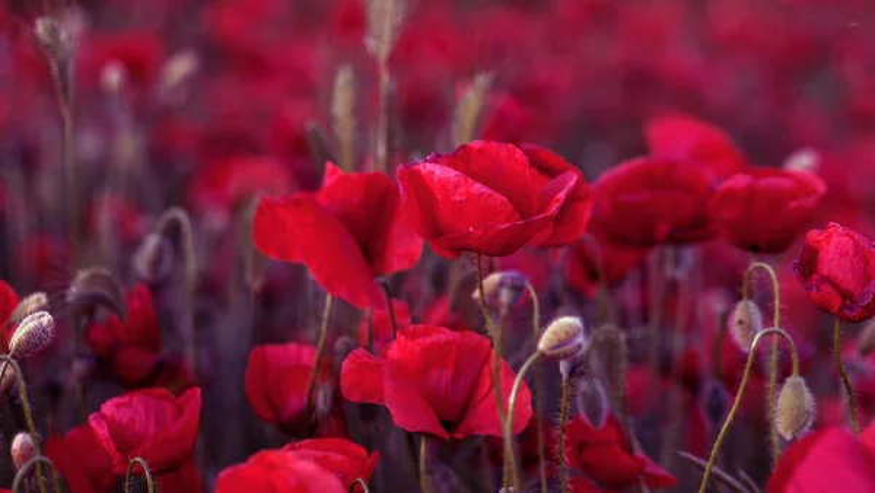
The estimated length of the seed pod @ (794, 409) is 20mm.
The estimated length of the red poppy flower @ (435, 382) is 59mm.
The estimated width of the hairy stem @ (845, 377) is 2mm.
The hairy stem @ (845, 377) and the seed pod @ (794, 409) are 22mm apart.
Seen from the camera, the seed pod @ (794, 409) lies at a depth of 546mm.
